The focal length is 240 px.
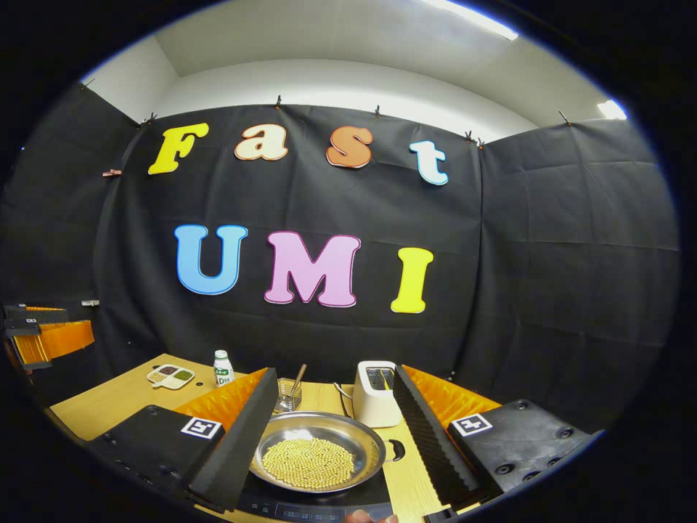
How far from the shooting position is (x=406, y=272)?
1000mm

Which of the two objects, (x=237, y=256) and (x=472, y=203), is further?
(x=472, y=203)

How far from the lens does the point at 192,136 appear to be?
2.737 ft

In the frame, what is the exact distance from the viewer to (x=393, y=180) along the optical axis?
1.043 m

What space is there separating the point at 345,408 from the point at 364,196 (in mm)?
958

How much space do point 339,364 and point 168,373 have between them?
0.721m

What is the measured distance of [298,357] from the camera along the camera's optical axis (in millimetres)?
906

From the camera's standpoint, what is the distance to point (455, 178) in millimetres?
1098

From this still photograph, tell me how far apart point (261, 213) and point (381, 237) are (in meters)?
0.535

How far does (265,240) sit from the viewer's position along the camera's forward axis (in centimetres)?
92.8

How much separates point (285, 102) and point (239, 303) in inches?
51.88

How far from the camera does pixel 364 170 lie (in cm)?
103.0

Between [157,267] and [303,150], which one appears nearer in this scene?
[157,267]

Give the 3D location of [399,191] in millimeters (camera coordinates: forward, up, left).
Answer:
(1039, 374, -244)

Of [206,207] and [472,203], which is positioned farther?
[472,203]

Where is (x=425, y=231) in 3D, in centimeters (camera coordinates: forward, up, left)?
(103.3, 15.8, -35.5)

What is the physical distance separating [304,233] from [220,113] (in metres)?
0.945

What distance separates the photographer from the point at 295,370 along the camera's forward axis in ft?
2.951

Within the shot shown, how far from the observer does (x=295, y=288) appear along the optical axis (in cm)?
93.1

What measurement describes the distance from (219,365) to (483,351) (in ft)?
3.633

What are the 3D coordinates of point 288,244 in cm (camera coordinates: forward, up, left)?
(93.9, 8.1, 24.7)
